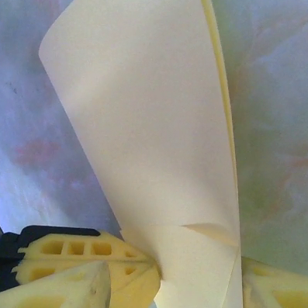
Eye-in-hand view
Relative to the jaws, the side-to-side position of the curled paper at [146, 108] is 0.8 cm left.
Along the camera's viewing axis, the curled paper at [146, 108] is 11.8 cm out.
